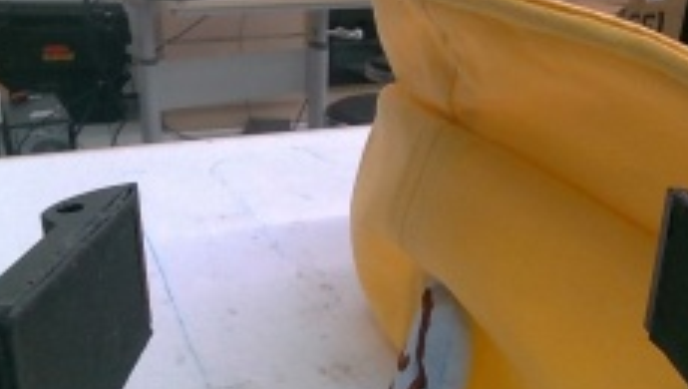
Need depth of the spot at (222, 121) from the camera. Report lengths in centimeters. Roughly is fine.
The spot at (222, 121) sits about 265 cm away.
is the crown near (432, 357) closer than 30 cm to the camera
yes
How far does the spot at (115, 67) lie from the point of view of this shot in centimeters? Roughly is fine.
Its depth is about 253 cm.
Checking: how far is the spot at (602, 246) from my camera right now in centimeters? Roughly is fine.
About 15 cm.
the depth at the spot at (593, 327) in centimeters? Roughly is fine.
About 15 cm.
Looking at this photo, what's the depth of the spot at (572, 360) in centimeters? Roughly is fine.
It's roughly 15 cm from the lens.
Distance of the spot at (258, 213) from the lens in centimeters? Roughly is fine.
34 cm from the camera.
